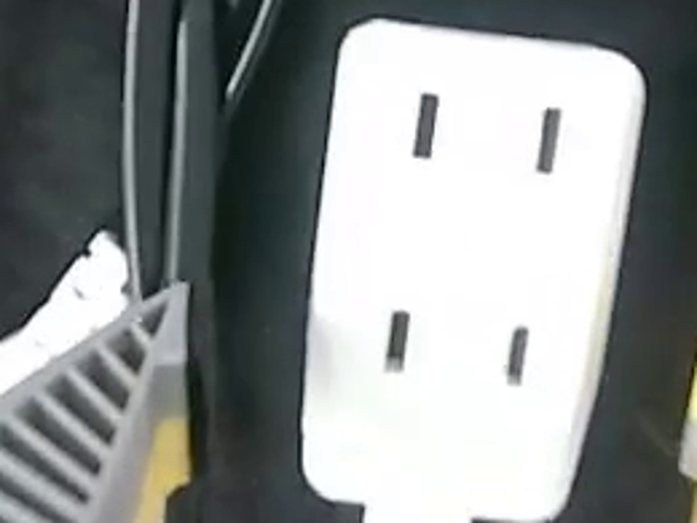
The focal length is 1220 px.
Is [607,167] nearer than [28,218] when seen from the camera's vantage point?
Yes

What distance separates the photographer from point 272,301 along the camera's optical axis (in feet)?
0.471

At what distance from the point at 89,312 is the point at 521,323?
48mm

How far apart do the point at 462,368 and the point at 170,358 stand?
3.0 centimetres

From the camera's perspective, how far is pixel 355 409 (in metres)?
0.127

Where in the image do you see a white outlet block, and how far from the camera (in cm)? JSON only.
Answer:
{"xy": [475, 288], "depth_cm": 12.2}

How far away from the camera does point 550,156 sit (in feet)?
0.392

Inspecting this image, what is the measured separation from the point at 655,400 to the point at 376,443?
35 millimetres

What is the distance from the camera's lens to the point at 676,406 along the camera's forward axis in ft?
0.466

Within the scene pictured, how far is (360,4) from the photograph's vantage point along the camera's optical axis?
136 millimetres

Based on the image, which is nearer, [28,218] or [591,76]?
[591,76]

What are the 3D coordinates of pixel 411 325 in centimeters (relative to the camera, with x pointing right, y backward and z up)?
(0.6, -12.4, -0.6)

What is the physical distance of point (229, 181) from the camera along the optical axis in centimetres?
14.1

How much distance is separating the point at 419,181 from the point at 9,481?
4.9 cm

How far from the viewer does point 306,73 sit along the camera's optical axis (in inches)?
5.45

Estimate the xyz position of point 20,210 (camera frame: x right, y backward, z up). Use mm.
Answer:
(-39, -145, 6)

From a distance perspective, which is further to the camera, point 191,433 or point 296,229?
point 296,229

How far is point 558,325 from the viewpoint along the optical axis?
122 millimetres
